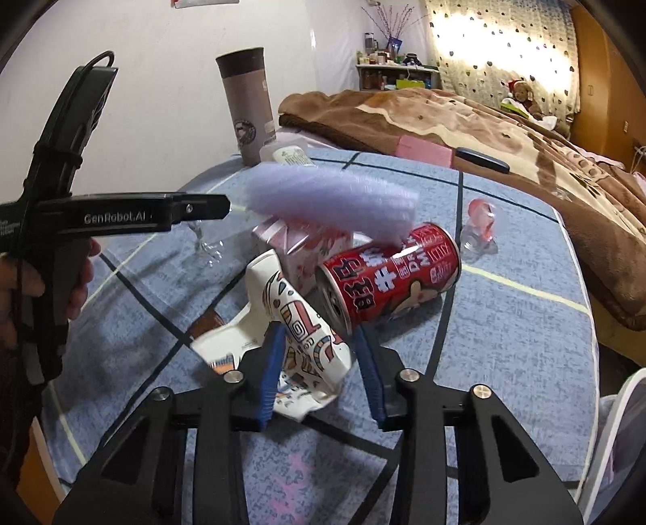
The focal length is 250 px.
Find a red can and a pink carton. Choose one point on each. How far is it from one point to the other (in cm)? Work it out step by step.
Red can: pixel (396, 274), depth ~ 12.9 cm
Pink carton: pixel (303, 246), depth ~ 14.5 cm
Difference in the image plane ~ 5.3 cm
Depth difference = 14.5 - 12.9 = 1.6 cm
Total distance = sqrt(difference in the image plane**2 + depth difference**2) = sqrt(5.3**2 + 1.6**2) = 5.5 cm
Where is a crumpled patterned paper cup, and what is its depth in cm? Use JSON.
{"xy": [290, 324], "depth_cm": 11.1}
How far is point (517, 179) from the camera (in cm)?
37.5
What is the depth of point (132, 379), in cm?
13.6
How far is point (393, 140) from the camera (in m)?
0.497
